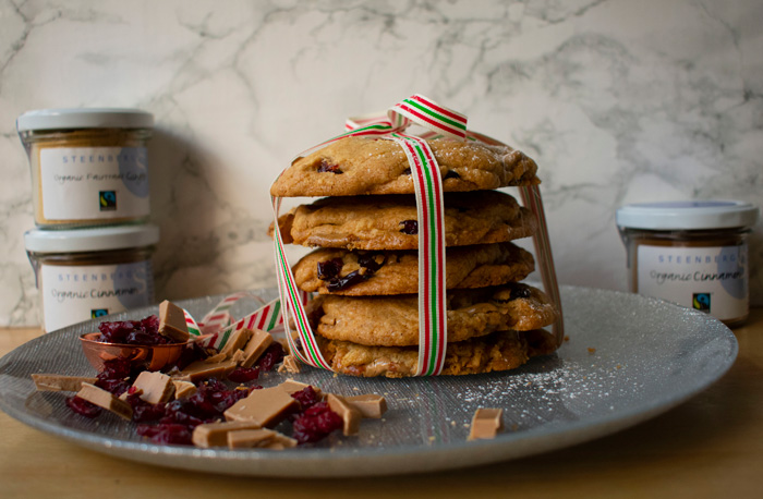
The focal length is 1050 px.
The camera sees the glass jar located at column 691, row 254 at a depth of 49 centimeters.
Of the copper bowl located at column 130, row 352 and the spot at pixel column 17, row 48, the one in front from the camera's view is the copper bowl located at column 130, row 352.
The range from the camera to the small bowl of cranberries located at column 131, row 344 is 41 centimeters.
Of the cookie located at column 395, row 168 and the jar lid located at column 688, row 215, nearest the camera position is the cookie.
The cookie located at column 395, row 168 and the glass jar located at column 691, row 254 are 18 centimeters apart.
The z-distance from the camera to the spot at pixel column 654, row 67 is 54 centimeters.
